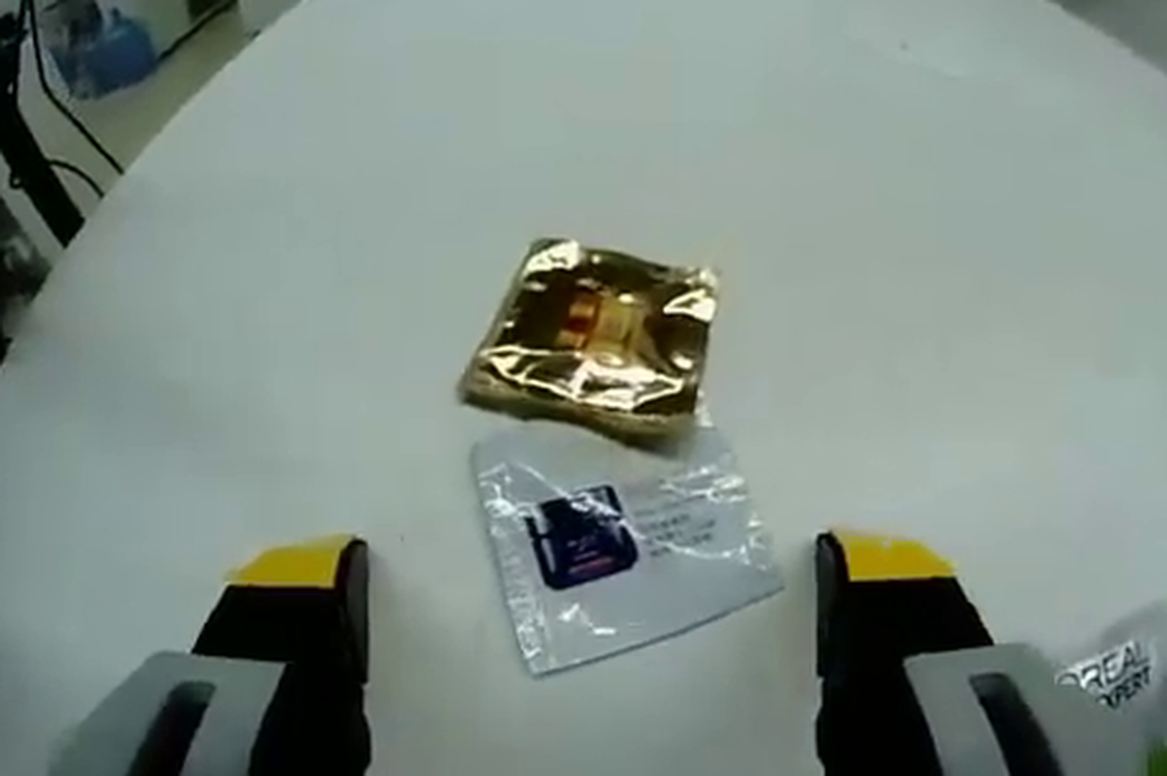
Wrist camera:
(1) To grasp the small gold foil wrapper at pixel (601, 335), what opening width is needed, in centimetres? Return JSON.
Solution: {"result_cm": 6}
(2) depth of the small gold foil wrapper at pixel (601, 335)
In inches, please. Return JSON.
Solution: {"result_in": 6}
